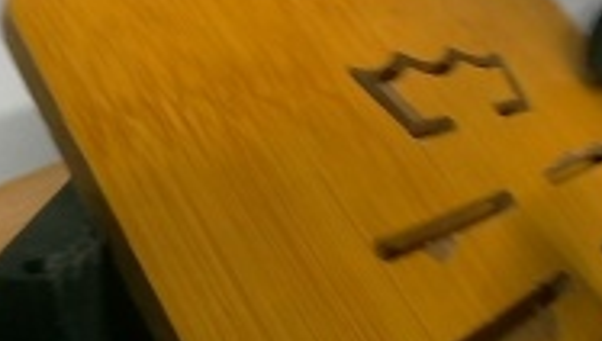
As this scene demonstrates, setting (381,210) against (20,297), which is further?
(381,210)

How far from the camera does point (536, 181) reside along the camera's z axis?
110 millimetres

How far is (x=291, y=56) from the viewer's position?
0.311 feet

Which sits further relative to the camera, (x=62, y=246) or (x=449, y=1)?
(x=449, y=1)

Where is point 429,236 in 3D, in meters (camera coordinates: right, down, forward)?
(0.017, 0.008, 0.089)

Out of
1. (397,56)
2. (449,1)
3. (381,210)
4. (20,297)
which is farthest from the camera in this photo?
(449,1)

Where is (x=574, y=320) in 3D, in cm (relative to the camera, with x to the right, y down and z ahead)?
(3.7, 2.0, 9.4)

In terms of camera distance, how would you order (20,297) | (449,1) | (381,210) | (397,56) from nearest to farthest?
(20,297) → (381,210) → (397,56) → (449,1)

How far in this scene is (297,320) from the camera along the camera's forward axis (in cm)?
7.3

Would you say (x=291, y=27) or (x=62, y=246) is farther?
(x=291, y=27)

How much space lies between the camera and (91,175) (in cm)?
7.2

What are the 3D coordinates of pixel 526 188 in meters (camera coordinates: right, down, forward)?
(0.035, 0.003, 0.107)

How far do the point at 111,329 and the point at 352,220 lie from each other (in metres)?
0.030

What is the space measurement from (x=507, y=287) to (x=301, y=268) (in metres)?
0.031

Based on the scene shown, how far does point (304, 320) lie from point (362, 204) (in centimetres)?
1.9

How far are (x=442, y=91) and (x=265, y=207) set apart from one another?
4.5cm

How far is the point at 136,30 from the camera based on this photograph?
84 millimetres

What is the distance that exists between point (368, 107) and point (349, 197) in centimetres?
1.7

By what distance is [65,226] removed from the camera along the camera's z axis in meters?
0.074

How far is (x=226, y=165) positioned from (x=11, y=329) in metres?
0.028

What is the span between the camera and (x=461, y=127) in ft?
0.354

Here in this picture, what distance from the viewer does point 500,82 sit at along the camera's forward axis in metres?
0.128

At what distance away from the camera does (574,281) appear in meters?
0.098
